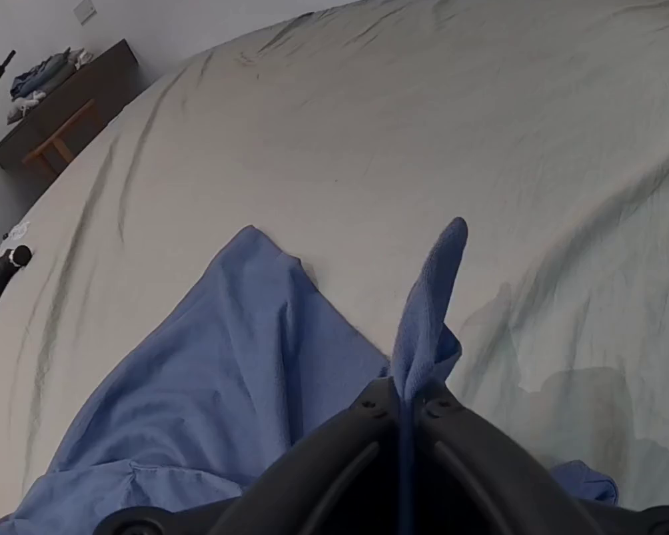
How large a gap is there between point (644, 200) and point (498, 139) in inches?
6.53

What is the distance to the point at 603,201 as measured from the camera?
25.4 cm

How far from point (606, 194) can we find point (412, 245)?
17.5cm

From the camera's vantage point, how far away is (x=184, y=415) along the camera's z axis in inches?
11.21

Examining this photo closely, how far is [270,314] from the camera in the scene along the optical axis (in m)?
0.308

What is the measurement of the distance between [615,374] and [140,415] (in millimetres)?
368

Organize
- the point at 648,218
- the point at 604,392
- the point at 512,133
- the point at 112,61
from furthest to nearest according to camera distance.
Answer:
the point at 112,61
the point at 512,133
the point at 648,218
the point at 604,392

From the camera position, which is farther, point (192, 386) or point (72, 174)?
point (72, 174)

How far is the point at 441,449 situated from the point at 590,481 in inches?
5.94

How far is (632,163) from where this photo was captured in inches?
10.29

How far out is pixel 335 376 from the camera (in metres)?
0.262

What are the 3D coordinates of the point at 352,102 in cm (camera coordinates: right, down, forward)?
(2.1, -24.1, 52.3)

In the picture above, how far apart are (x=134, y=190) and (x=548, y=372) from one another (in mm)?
698

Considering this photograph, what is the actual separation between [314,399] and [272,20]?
1.320 meters

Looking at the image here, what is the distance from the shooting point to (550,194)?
283mm

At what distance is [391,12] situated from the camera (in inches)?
31.61

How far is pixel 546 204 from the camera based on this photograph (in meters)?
0.278

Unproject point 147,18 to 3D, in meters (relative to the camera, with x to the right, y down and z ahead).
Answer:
(-0.855, -1.016, 1.282)

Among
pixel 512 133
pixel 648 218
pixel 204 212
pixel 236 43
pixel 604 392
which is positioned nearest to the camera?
pixel 604 392

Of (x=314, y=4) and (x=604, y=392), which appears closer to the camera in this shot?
(x=604, y=392)

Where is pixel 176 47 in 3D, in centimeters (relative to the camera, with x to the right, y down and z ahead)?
(-72.0, -90.7, 137.1)

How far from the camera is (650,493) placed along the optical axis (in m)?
0.132

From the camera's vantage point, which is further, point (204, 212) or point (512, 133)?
point (204, 212)
